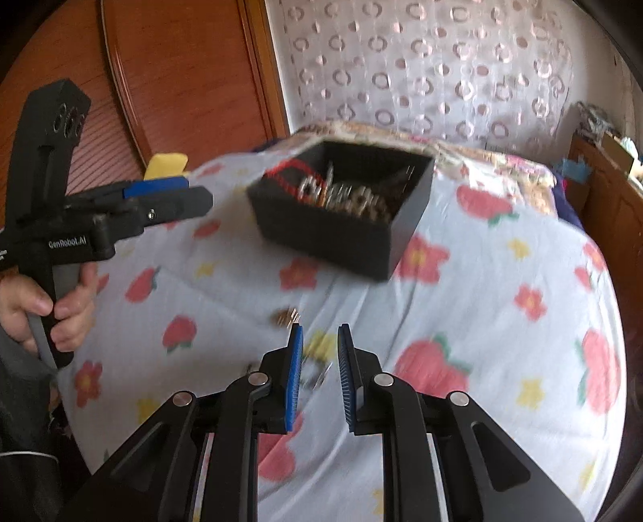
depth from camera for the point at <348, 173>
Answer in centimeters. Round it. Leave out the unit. 26
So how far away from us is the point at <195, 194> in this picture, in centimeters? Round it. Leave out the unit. 12
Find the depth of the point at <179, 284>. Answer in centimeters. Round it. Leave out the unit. 21
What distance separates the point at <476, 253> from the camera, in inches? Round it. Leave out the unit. 7
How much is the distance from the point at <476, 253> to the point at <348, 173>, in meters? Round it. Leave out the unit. 0.16
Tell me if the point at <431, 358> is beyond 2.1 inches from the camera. Yes.
